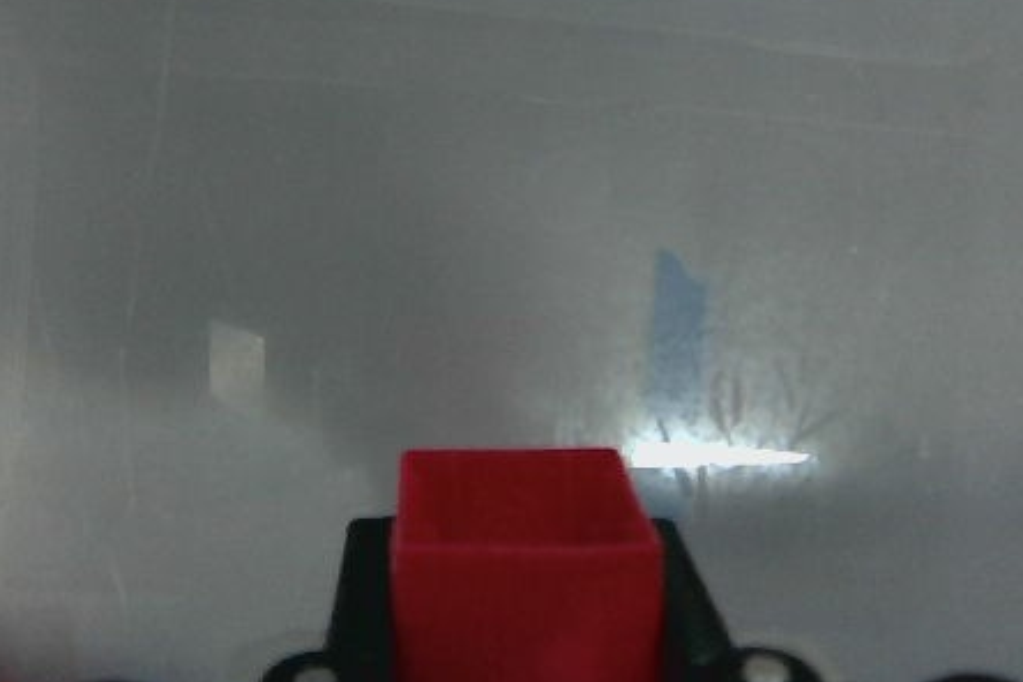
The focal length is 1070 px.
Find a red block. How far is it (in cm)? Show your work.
Pixel: (528, 554)
Opposite edges: (392, 594), (662, 594)
Span in pixels = 662 - 392 = 270 px
Physical span ≈ 3.2 cm
Depth = focal length × physical span / span in pixels = 1070 × 3.2 / 270 = 12.7 cm
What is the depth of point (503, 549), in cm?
12.6
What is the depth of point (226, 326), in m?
0.193
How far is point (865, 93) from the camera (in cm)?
19.7
